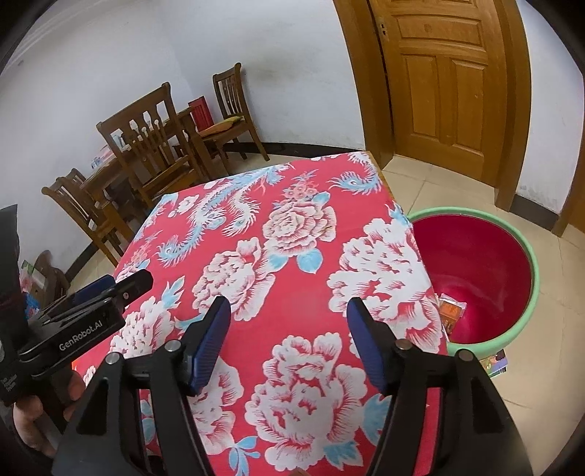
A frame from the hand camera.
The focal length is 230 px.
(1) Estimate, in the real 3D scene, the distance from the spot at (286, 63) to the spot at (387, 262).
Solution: ~61.6in
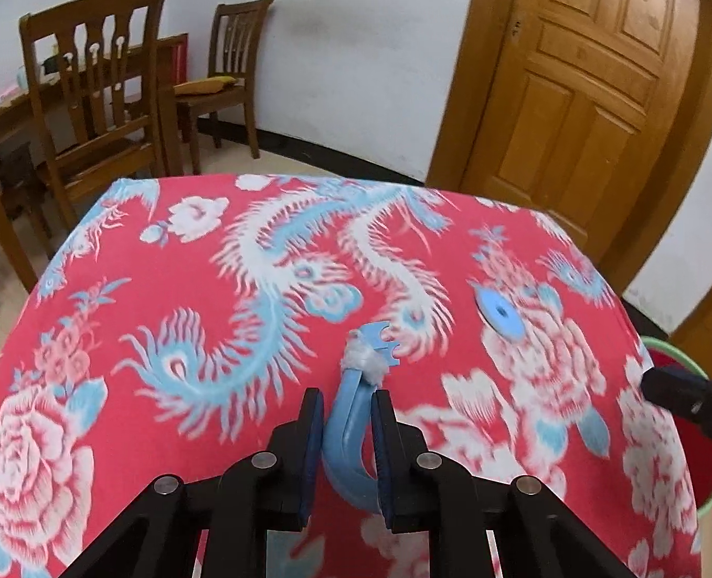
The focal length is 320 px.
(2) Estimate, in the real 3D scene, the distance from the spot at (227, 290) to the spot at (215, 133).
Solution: ~76.2in
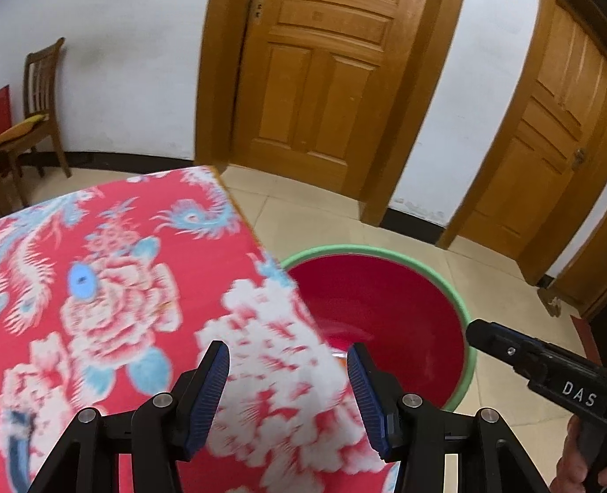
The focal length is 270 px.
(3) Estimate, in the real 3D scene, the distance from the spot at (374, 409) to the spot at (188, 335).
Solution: ~6.1in
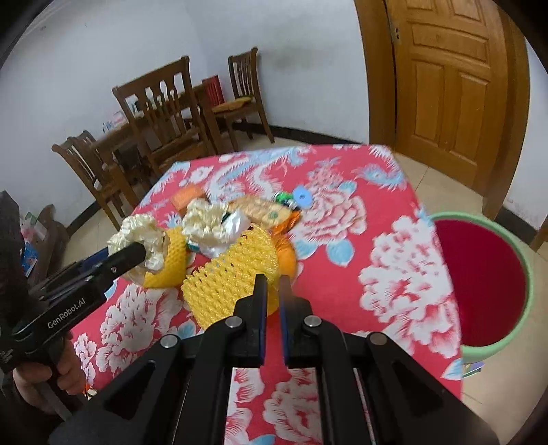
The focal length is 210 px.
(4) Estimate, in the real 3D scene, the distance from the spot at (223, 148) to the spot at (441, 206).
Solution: ~58.3in
